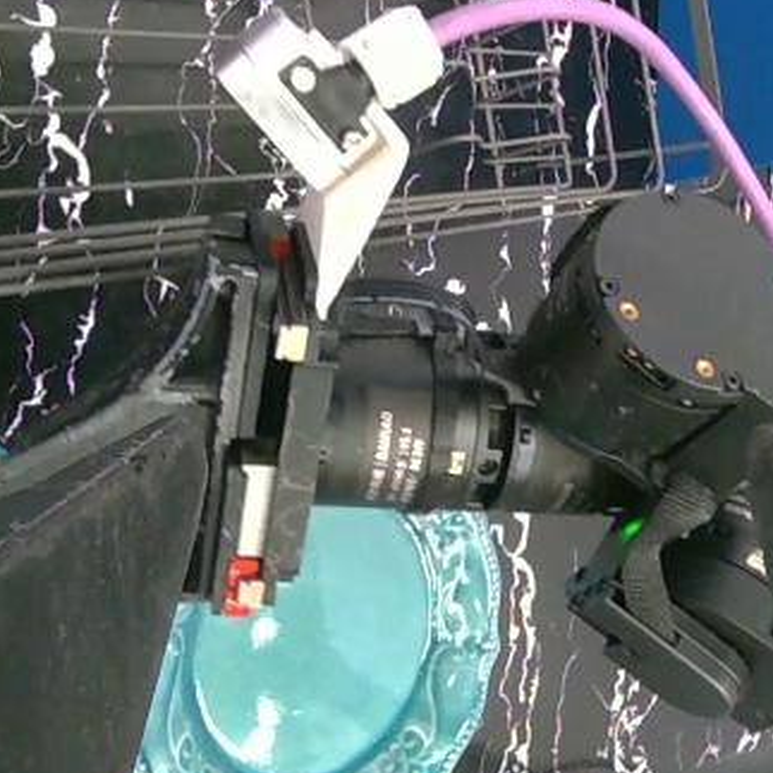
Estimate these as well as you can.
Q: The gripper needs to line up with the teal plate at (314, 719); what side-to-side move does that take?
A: 7.9cm to the left.
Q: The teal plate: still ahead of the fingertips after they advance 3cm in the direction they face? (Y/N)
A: Y.
